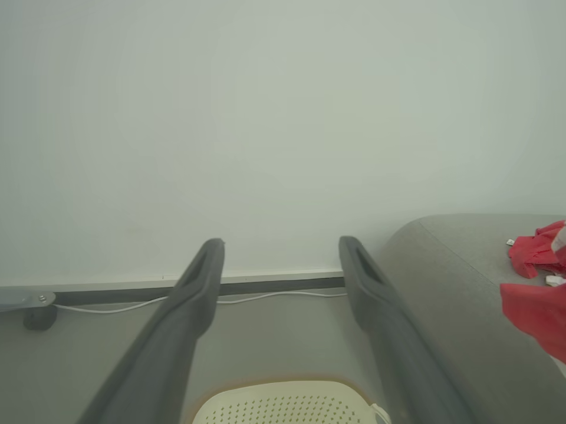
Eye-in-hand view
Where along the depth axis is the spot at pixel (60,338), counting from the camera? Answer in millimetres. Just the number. 585
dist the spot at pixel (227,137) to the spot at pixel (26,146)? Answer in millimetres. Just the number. 331
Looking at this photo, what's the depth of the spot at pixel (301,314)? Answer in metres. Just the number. 0.759
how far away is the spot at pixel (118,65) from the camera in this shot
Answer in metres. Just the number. 0.436
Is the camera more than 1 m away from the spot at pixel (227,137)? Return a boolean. false
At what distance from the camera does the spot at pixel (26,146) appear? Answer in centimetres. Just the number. 46.2
